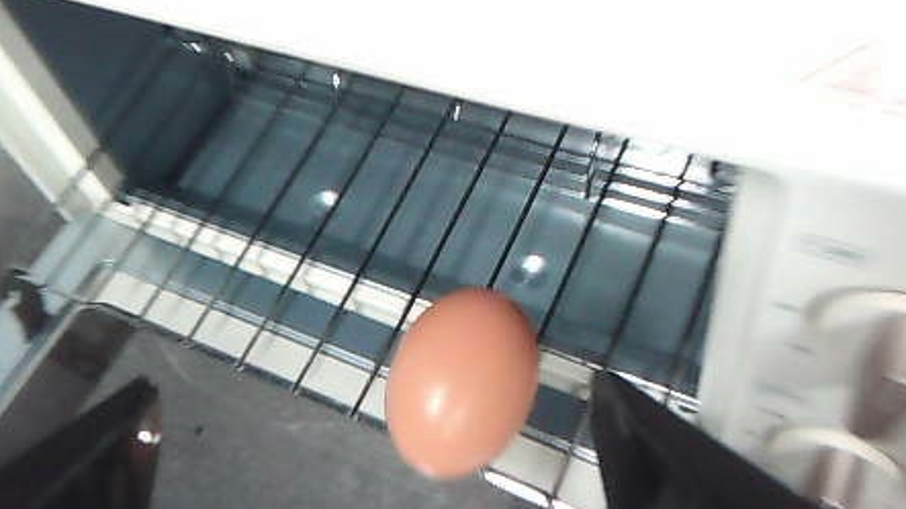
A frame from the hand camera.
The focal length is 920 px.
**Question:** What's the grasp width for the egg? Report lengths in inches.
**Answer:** Approximately 1.7 inches.

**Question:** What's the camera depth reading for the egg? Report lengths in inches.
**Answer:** Approximately 10.0 inches.

